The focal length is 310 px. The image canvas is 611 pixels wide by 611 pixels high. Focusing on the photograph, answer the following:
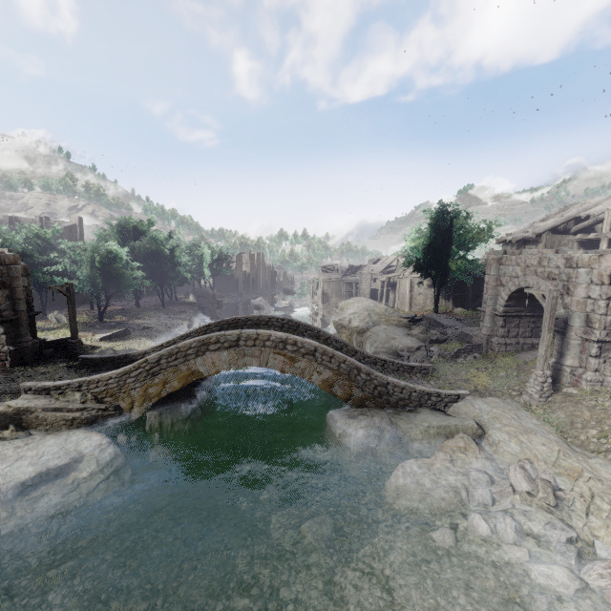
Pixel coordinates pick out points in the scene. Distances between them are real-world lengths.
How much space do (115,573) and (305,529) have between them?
5.09 meters

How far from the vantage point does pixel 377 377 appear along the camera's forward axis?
14.2 meters

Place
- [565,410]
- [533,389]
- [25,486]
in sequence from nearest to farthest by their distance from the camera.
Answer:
[25,486]
[565,410]
[533,389]

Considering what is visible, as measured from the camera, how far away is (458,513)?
29.8 ft

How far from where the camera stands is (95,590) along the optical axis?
25.0 ft

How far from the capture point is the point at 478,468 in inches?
401

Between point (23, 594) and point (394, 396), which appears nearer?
point (23, 594)

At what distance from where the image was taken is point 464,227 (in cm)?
3388

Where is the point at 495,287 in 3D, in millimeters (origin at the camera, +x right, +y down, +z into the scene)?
(11758, -1090, 18859)

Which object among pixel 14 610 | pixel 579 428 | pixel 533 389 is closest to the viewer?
pixel 14 610

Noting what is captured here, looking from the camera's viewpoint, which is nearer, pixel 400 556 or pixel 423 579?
pixel 423 579

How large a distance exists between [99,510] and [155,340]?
1991cm

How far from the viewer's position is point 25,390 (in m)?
13.5

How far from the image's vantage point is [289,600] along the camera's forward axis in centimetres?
731

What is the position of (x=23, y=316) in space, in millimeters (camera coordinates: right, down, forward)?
(-16131, 628, 17469)

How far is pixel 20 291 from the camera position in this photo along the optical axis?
56.7ft

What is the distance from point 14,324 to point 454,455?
908 inches

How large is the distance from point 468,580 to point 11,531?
41.1ft

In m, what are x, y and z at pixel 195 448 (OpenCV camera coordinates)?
(-4.83, 6.25, 13.38)

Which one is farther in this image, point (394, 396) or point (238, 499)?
point (394, 396)

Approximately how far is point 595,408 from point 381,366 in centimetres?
918

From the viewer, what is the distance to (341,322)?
31.0 m

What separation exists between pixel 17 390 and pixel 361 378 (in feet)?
52.5
